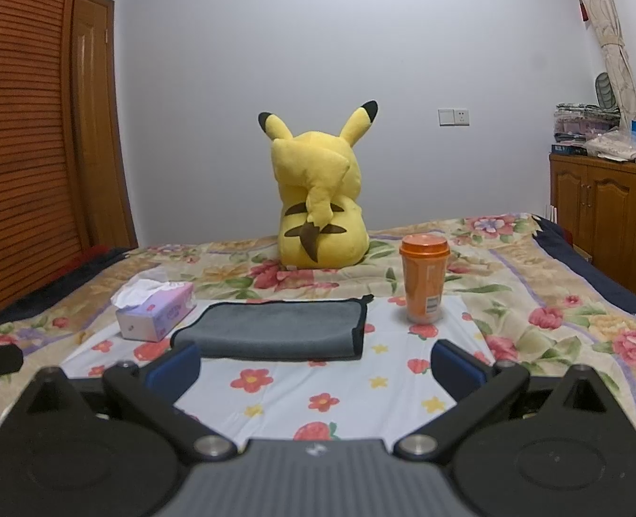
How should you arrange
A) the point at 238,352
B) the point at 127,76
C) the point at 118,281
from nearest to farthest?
the point at 238,352
the point at 118,281
the point at 127,76

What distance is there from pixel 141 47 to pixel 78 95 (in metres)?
1.14

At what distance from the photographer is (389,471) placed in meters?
0.05

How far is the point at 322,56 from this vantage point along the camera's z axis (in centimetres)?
164.1

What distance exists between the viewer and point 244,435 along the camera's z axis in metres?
0.34

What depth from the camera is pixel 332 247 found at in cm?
86.0

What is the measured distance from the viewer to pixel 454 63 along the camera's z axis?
1560 millimetres

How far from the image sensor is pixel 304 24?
1590mm

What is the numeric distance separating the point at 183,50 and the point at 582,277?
2.16m

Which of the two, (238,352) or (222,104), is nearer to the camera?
(238,352)

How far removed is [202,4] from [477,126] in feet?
5.71

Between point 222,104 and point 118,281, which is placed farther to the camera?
point 222,104

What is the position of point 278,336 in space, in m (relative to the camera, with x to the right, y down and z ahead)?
(-0.059, 0.118, 0.518)

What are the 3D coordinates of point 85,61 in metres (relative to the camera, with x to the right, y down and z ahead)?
(-1.351, -1.149, 1.454)

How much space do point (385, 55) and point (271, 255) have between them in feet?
4.27

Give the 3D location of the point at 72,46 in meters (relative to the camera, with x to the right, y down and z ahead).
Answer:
(-0.856, -0.743, 0.818)

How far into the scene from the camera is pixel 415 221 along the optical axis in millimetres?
1856

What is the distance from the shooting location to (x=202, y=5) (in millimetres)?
1588

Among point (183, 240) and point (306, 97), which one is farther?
point (183, 240)

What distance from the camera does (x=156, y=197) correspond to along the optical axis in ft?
6.51

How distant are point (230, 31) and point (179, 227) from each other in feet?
3.99

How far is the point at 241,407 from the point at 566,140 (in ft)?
6.40

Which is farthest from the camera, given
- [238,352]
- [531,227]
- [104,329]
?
[531,227]
